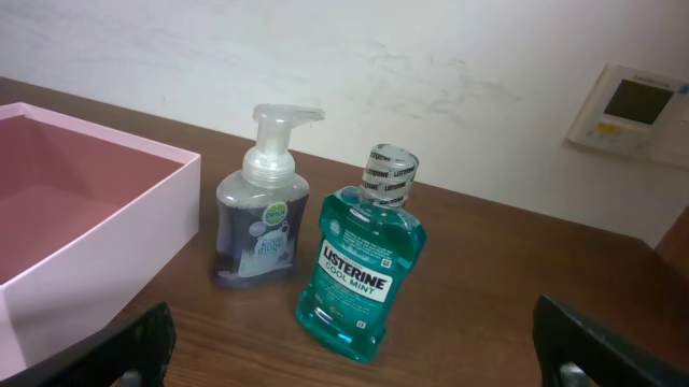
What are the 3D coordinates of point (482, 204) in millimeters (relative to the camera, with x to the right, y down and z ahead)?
(249, 22, 613)

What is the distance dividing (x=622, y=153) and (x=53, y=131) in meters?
0.78

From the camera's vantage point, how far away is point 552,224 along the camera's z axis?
2.016ft

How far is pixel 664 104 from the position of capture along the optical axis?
0.52 metres

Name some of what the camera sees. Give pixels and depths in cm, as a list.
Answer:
- pump soap bottle (262, 219): 29.0 cm
- wall panel (632, 108): 52.9 cm
- teal mouthwash bottle (361, 268): 24.1 cm

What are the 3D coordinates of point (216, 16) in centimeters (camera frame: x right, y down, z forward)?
(-19.5, -27.6, 54.4)

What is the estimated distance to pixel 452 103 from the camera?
1.860ft

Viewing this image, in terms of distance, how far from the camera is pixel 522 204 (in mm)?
637

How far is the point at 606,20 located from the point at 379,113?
0.35 metres

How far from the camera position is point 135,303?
28.4 cm

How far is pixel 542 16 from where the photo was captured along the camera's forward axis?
498 mm

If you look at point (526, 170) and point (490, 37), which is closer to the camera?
point (490, 37)

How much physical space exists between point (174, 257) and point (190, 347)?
10.5 centimetres

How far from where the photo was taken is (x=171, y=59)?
58.0 centimetres

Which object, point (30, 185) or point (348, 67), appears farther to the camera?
point (348, 67)

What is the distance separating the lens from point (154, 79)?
59.9 centimetres

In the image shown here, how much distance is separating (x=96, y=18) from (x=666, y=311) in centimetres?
94.2

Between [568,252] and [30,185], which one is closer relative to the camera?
[30,185]
